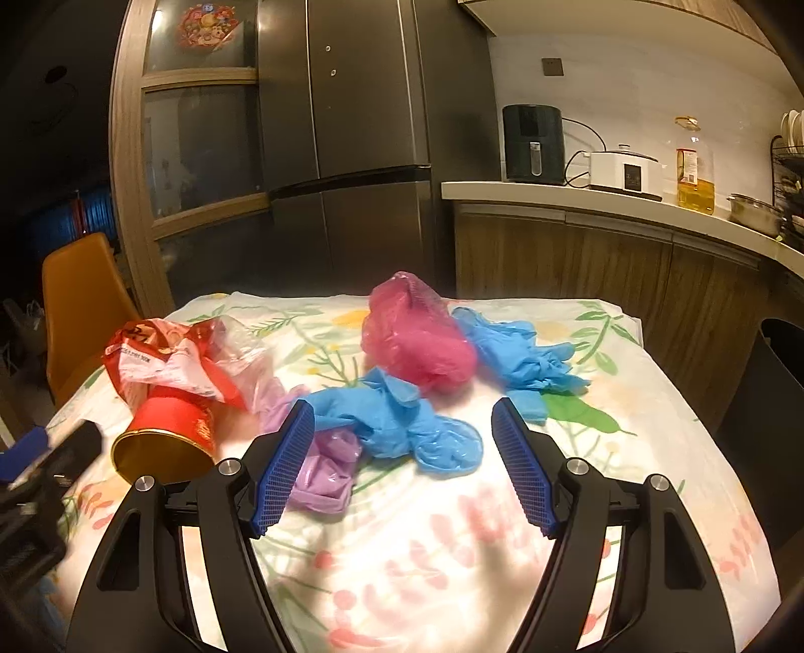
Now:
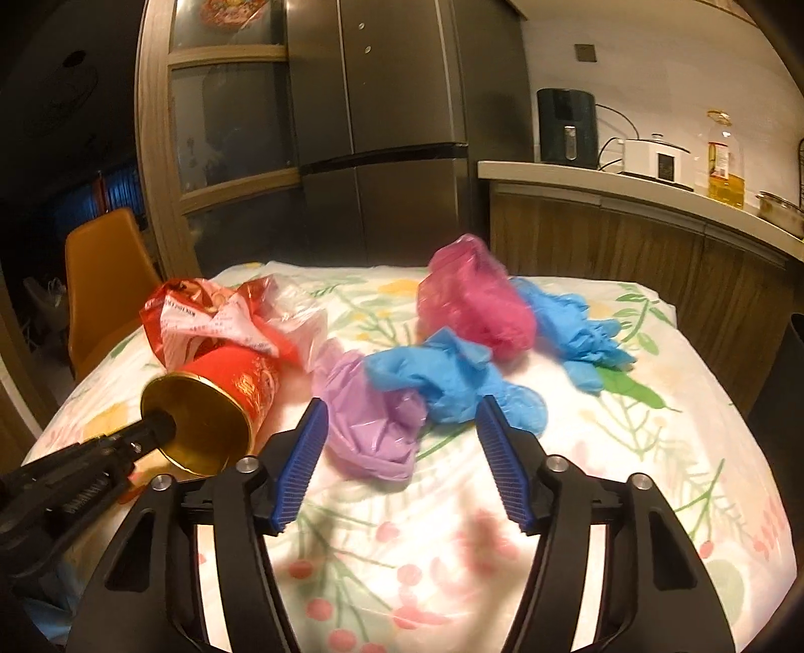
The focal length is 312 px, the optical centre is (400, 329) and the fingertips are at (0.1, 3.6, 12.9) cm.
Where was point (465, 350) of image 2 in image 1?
[393, 390]
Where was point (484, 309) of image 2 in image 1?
[416, 347]
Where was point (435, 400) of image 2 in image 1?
[367, 437]
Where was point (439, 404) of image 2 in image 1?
[370, 441]
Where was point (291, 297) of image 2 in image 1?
[237, 338]
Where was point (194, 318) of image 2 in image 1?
[148, 365]
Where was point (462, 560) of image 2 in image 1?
[395, 588]
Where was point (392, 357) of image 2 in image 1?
[320, 400]
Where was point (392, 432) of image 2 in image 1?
[326, 468]
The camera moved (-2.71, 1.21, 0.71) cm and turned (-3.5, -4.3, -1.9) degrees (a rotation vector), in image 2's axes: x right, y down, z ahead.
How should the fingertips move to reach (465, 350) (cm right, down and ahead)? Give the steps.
Match in image 1: (393, 390)
Lens distortion: small
Corrected for the turn = (393, 390) rotated by (3.5, 4.3, 1.9) degrees = (415, 371)
Disparity in x = 415 - 465 = -50 px
Pixels from centre = 415 - 400 = 15 px
Depth = (focal length × move right - pixels from centre × move ahead) / disparity = (312 × (-2.71) - 15 × 0.71) / (-50) = (-845.52 - 10.65) / (-50) = -856.17 / (-50) = 17.1 cm
Right of the camera = (x - centre x) × depth / focal length = (465 - 400) × 17.1 / 312 = 3.6 cm
Down from the camera = (y - centre y) × depth / focal length = (350 - 329) × 17.1 / 312 = 1.2 cm
Offset = (right, down, depth) - fingertips = (3.6, 1.2, 17.1) - (0.1, 3.6, 12.9) = (3.5, -2.4, 4.2) cm
Would closing now pinch that exact spot? no
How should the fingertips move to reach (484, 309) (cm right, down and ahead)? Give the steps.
Match in image 1: (416, 347)
Lens distortion: small
Corrected for the turn = (416, 347) rotated by (3.5, 4.3, 1.9) degrees = (439, 329)
Disparity in x = 439 - 484 = -45 px
Pixels from centre = 439 - 400 = 39 px
Depth = (focal length × move right - pixels from centre × move ahead) / disparity = (312 × (-2.71) - 39 × 0.71) / (-45) = (-845.52 - 27.69) / (-45) = -873.21 / (-45) = 19.4 cm
Right of the camera ≈ 5.4 cm
Down from the camera ≈ -1.2 cm
Offset = (right, down, depth) - fingertips = (5.4, -1.2, 19.4) - (0.1, 3.6, 12.9) = (5.3, -4.8, 6.5) cm
Would closing now pinch that exact spot? no
